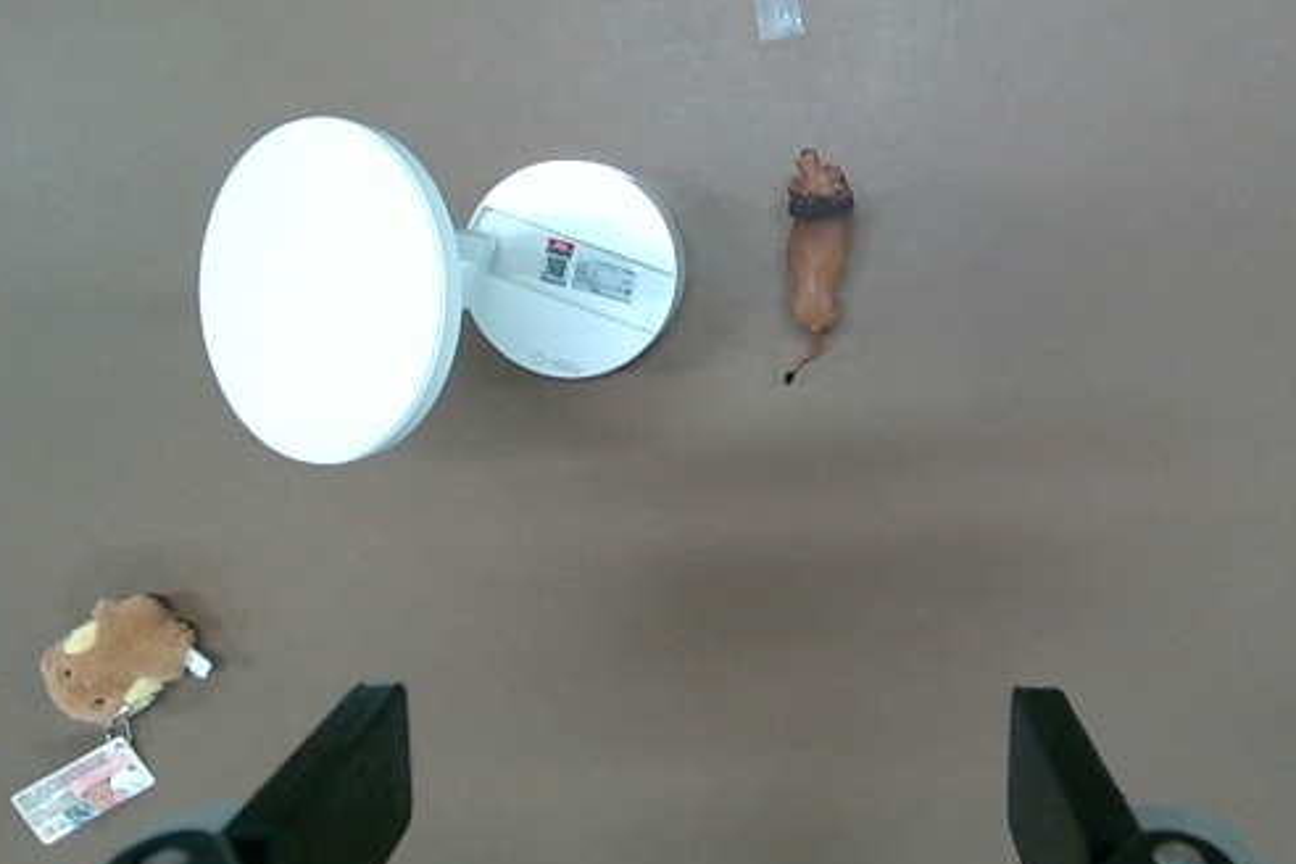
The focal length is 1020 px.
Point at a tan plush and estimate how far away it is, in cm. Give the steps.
Position in the image: (117, 662)
Edges: (85, 625), (154, 698)
Size in the image = sqrt((154 - 85)^2 + (698 - 625)^2) = 100 px
Real size ≈ 5.8 cm
Depth = focal length * real size / size in the image = 1020 * 5.8 / 100 = 59.2 cm
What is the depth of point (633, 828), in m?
0.62
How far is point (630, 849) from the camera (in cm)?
62.0
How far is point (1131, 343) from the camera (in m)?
0.57
